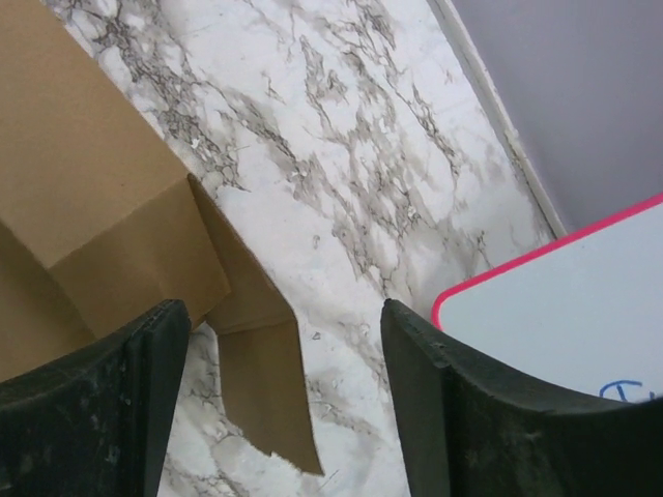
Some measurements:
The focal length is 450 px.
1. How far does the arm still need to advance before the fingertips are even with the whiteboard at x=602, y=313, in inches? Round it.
4 in in the pointing direction.
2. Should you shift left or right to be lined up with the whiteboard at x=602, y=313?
Right for the whiteboard at x=602, y=313.
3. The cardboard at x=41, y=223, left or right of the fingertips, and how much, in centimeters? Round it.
Best guess: 8 cm left.
